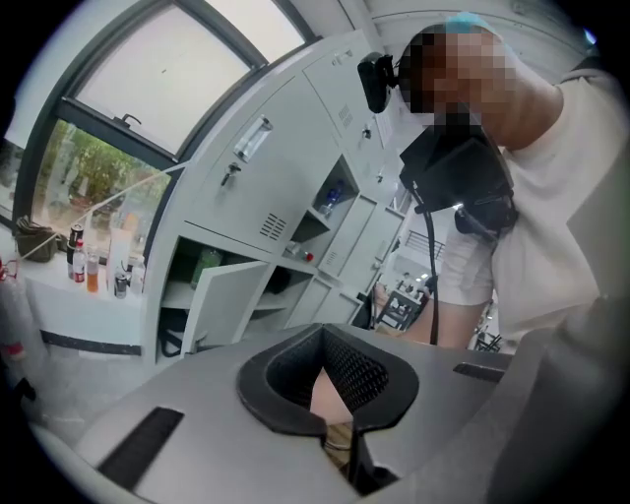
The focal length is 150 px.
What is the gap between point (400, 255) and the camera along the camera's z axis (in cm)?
557.9

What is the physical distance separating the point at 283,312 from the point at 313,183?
0.622 metres

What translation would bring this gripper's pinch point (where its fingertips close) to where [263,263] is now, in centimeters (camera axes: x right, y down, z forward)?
(-17.4, -1.7, 31.9)

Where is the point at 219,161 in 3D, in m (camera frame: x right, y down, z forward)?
(-0.196, -0.176, 0.234)

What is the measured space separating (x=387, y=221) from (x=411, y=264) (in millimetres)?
5740

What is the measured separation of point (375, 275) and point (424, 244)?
6.100 metres

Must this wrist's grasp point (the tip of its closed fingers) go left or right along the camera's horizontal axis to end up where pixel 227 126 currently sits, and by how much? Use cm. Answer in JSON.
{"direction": "left", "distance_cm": 18.4}

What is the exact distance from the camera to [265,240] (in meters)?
0.402

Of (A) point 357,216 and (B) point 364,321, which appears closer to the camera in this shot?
(A) point 357,216

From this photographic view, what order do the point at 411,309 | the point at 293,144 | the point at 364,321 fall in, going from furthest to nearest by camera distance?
the point at 411,309, the point at 364,321, the point at 293,144

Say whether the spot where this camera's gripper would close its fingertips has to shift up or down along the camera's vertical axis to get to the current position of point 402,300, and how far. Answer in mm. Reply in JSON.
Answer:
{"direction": "down", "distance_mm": 608}

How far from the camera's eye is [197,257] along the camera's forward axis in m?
0.567

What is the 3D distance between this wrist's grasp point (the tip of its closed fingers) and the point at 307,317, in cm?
63.1

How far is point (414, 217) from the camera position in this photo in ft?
18.075

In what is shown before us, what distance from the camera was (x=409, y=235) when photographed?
18.268ft

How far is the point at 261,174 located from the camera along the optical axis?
0.313 m

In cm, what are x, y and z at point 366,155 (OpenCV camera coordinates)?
(21.7, -43.7, 58.8)

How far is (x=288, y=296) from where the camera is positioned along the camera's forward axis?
2.422 feet

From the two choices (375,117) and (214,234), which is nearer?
(214,234)

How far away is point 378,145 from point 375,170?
13.3 centimetres

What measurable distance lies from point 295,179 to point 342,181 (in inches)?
14.94

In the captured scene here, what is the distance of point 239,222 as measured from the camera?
325 millimetres

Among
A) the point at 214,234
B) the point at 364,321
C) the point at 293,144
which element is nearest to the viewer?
the point at 214,234

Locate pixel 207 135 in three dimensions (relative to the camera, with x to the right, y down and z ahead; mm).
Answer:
(-222, -232, 209)

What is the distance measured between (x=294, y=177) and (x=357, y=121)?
371mm

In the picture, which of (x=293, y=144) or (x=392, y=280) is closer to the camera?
(x=293, y=144)

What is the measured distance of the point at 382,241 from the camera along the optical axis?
25.81 inches
